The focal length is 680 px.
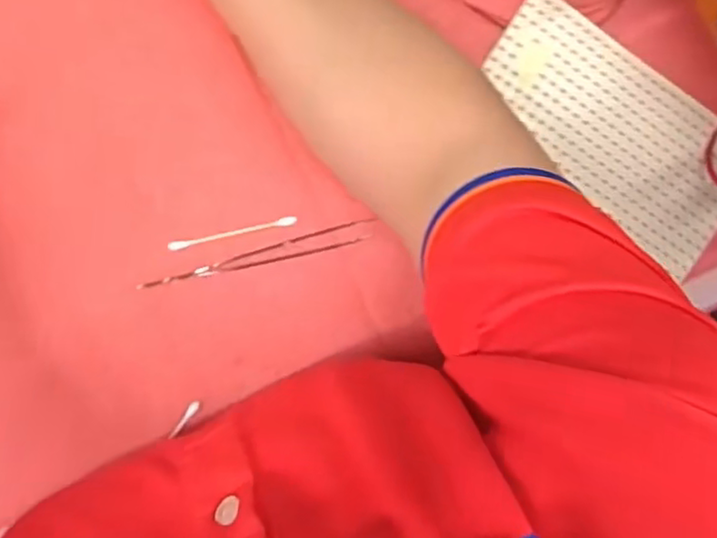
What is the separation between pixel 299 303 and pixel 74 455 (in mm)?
152

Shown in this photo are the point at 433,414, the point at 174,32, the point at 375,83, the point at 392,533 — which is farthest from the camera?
the point at 174,32

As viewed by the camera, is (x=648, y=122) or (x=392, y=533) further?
(x=648, y=122)

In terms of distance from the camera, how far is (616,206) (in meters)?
0.39

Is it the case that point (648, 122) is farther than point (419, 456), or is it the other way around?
point (648, 122)

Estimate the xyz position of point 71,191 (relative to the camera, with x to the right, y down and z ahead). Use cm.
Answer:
(-16.0, -4.3, 37.9)

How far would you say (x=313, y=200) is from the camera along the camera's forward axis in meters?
0.38

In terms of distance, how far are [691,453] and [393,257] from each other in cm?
22.2

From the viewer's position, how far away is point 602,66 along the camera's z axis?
1.258 feet

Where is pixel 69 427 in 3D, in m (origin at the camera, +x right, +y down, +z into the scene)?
(-0.162, 0.089, 0.382)

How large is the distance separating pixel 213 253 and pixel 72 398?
113mm

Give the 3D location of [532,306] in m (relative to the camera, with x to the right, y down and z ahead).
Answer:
(0.065, 0.014, 0.251)

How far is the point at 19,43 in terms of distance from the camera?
0.37m

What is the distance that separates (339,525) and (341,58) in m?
0.21

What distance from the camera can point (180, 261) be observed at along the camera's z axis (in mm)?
379

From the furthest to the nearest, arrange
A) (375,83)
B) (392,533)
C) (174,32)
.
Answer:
1. (174,32)
2. (375,83)
3. (392,533)

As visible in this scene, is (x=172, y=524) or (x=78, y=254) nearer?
(x=172, y=524)

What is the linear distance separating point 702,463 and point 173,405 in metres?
0.29

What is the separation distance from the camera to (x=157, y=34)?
14.66 inches

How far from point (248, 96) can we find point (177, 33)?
5.1cm

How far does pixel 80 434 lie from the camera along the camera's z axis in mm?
383

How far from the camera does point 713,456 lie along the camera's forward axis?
0.593 ft

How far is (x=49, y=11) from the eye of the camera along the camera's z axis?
1.201 ft
